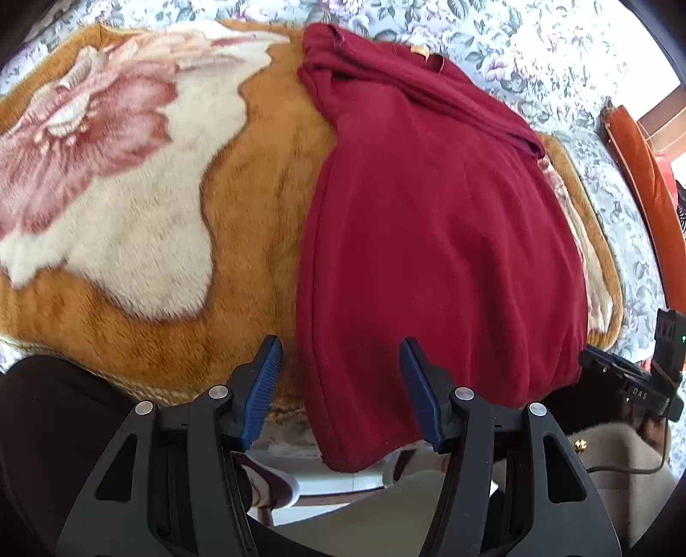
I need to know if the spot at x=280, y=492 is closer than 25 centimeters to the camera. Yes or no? no
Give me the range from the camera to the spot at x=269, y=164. 15.5 centimeters
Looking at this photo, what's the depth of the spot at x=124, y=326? 9.8 centimeters
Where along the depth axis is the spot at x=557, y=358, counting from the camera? 17.2 centimeters
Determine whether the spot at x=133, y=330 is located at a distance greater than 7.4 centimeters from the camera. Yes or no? yes
